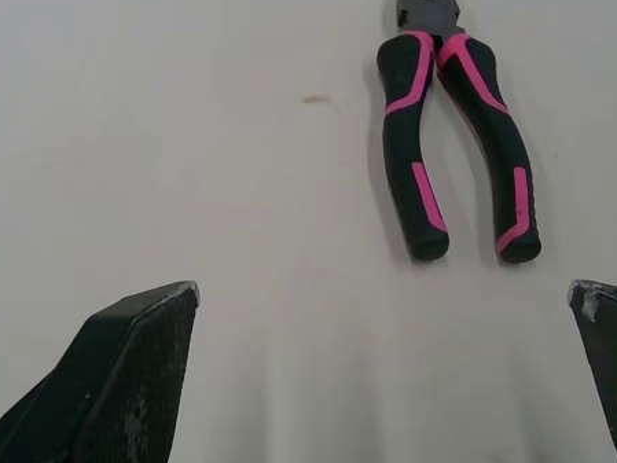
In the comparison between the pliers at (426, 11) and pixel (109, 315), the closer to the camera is pixel (109, 315).
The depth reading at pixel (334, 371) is 15.8 cm.
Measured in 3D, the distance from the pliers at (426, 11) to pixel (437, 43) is 1.6 cm.
